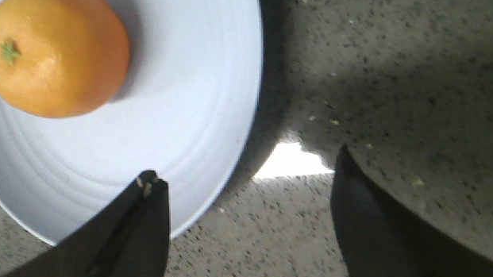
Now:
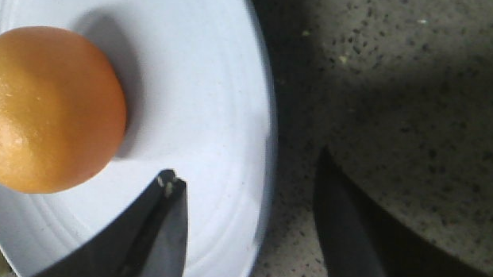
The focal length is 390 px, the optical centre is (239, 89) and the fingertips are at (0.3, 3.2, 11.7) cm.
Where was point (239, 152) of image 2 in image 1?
[226, 76]
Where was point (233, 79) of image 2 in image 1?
[223, 19]
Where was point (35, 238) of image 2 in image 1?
[26, 186]
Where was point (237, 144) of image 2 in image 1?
[225, 69]
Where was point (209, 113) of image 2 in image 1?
[201, 50]
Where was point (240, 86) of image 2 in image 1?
[229, 24]
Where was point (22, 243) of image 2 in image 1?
[15, 189]
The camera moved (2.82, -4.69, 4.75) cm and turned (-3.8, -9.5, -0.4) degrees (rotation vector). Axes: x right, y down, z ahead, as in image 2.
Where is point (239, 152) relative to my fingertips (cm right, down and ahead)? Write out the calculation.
Match in image 1: (226, 76)
Lens distortion: small
Without the rotation = (226, 76) rotated by (3.8, 9.5, 0.4) degrees = (291, 50)
Shift in y = 50 − 152 = -102 px
Pixels from centre = 50 − 89 = -39 px
Depth = (focal length × move down − pixels from centre × move ahead) / shift = (390 × (-4.69) − (-39) × 4.75) / (-102) = (-1829.1 − (-185.25)) / (-102) = -1643.85 / (-102) = 16.1 cm
Right of the camera = (x − centre x) × depth / focal length = (239 − 239) × 16.1 / 390 = 0.0 cm
Down from the camera = (y − centre y) × depth / focal length = (152 − 89) × 16.1 / 390 = 2.6 cm
From the fingertips = (right, down, depth) − fingertips = (0.0, 2.6, 16.1) − (0.3, 3.2, 11.7) = (-0.3, -0.6, 4.4) cm
Would closing now pinch that exact spot? no
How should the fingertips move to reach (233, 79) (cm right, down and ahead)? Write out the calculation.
Match in image 1: (223, 19)
Lens distortion: small
Without the rotation = (223, 19) rotated by (3.8, 9.5, 0.4) degrees = (289, -9)
Shift in y = -9 − 79 = -88 px
Pixels from centre = -9 − 89 = -98 px
Depth = (focal length × move down − pixels from centre × move ahead) / shift = (390 × (-4.69) − (-98) × 4.75) / (-88) = (-1829.1 − (-465.5)) / (-88) = -1363.6 / (-88) = 15.5 cm
Right of the camera = (x − centre x) × depth / focal length = (233 − 239) × 15.5 / 390 = -0.2 cm
Down from the camera = (y − centre y) × depth / focal length = (79 − 89) × 15.5 / 390 = -0.4 cm
From the fingertips = (right, down, depth) − fingertips = (-0.2, -0.4, 15.5) − (0.3, 3.2, 11.7) = (-0.5, -3.6, 3.8) cm
Would closing now pinch that exact spot? no
